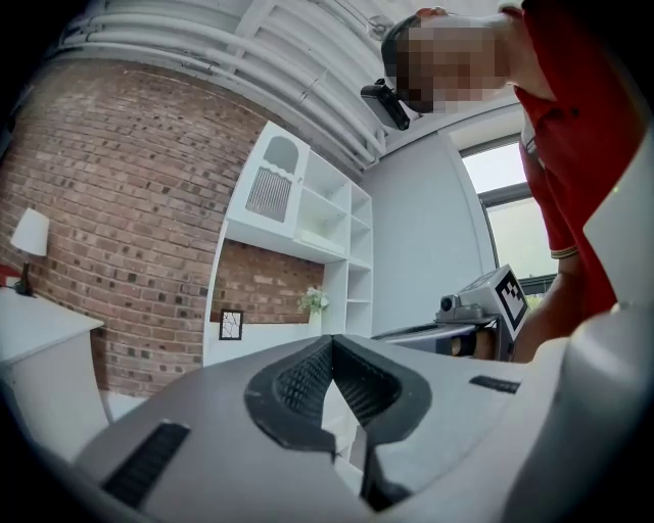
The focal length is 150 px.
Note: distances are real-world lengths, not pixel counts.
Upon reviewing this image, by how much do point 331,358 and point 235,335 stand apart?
2.459 feet

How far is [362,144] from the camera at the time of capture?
1445 millimetres

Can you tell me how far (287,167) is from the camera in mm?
698

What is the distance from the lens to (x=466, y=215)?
92.9 cm

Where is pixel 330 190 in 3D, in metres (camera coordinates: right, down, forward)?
(0.028, -0.576, 1.183)

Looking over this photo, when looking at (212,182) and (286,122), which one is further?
(286,122)

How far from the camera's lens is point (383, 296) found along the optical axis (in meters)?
1.312

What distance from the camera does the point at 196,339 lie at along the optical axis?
1.880 ft

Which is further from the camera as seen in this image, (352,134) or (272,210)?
(352,134)

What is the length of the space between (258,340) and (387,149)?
2.166 meters

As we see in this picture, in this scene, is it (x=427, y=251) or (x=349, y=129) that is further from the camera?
(x=349, y=129)

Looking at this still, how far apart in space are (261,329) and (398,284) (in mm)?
1092

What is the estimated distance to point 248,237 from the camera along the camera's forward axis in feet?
2.224

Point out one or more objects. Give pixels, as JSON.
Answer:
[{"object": "brick wall", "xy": [133, 204]}, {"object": "lamp", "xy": [31, 233]}]

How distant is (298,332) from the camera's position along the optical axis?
878 mm

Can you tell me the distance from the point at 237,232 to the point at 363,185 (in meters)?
1.659

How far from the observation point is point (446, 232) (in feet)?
3.395

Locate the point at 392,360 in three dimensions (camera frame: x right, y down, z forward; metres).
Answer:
(0.035, 0.052, 0.070)
